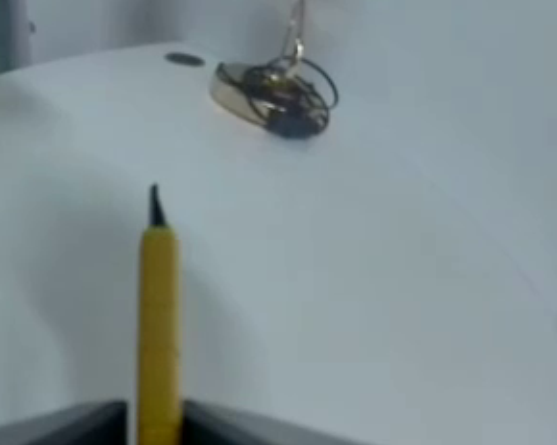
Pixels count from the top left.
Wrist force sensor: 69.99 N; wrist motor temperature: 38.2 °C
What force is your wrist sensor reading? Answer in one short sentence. My wrist force sensor reads 69.99 N.
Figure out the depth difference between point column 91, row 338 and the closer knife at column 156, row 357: 3.3 cm, approximately.
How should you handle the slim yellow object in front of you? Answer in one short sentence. I should hold it firmly by its yellow body and keep its pointed dark tip away from people.
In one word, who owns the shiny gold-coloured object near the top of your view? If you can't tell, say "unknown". Unknown
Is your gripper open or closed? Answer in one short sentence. My gripper looks closed around a yellow tool with a dark pointed tip.
